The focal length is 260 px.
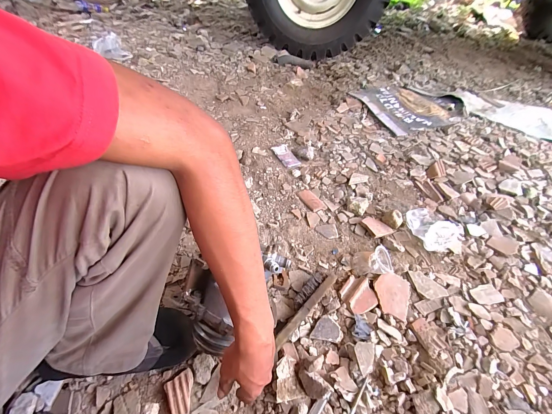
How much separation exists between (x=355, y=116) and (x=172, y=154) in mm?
1098

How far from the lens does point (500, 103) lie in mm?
1380

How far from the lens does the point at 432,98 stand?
1.322 meters

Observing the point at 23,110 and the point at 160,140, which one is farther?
the point at 160,140

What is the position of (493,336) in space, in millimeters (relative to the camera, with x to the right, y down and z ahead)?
(497, 297, 588)

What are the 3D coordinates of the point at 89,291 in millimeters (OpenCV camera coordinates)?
(-194, 87, 267)

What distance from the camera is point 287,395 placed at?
0.475 m

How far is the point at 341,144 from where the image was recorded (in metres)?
1.021

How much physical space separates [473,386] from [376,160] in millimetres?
702

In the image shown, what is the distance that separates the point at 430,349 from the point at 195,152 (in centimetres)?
63.1

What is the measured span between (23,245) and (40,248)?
0.047 feet

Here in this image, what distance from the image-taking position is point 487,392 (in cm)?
51.5

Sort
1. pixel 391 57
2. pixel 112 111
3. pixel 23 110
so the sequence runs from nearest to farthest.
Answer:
1. pixel 23 110
2. pixel 112 111
3. pixel 391 57

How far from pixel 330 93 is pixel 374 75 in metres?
0.355

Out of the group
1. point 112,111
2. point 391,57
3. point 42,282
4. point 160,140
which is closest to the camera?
point 112,111

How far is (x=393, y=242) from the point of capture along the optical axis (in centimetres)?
70.2

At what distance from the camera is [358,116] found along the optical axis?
1158 millimetres

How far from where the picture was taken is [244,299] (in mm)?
298

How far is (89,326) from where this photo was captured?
323 mm

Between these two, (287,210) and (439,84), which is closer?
(287,210)

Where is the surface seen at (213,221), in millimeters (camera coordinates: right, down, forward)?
(-63, 14, 256)

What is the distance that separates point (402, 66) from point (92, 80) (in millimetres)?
1801

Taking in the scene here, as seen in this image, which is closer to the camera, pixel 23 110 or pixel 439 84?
pixel 23 110
